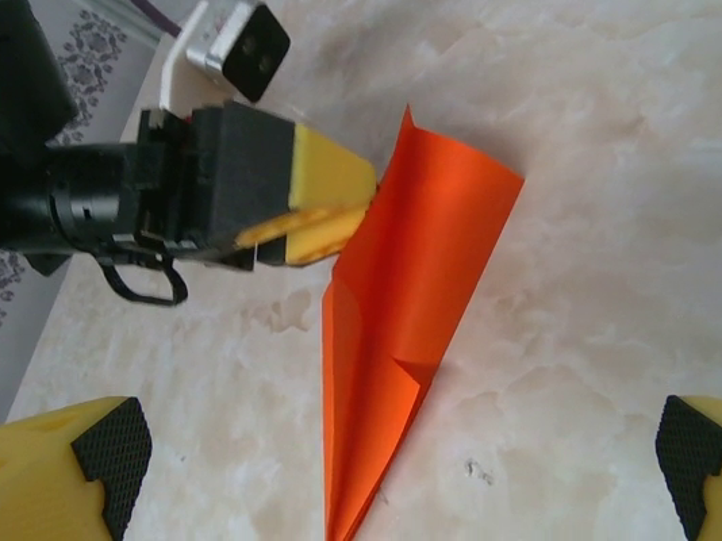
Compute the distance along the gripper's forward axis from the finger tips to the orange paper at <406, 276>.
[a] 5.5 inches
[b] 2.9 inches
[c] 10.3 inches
[a] 5.5 inches

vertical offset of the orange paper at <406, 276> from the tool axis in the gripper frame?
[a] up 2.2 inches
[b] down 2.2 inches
[b] down 2.2 inches

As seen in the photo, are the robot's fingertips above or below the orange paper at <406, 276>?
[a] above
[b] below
[b] below

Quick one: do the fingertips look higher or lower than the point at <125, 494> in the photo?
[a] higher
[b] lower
[a] higher

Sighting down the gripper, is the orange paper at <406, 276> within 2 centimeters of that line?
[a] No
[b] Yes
[a] No

